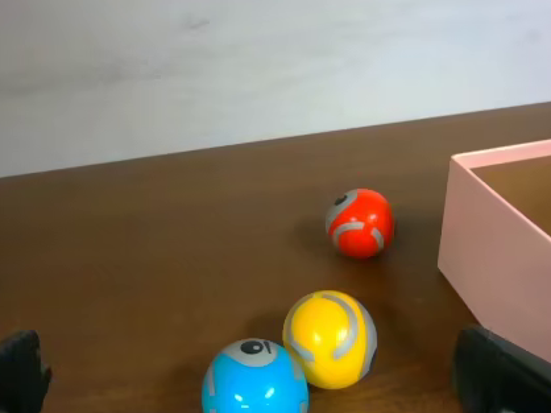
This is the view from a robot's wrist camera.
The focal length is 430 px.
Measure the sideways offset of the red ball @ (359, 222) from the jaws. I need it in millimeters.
right 86mm
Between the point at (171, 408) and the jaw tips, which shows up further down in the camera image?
the point at (171, 408)
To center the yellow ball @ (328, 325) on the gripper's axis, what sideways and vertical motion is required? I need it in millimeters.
right 44mm, down 104mm
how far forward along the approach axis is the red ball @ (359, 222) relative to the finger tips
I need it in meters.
around 0.234m
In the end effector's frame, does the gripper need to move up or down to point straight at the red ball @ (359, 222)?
down
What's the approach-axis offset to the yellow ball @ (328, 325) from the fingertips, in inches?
around 4.8in
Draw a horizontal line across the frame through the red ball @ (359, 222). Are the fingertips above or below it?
below
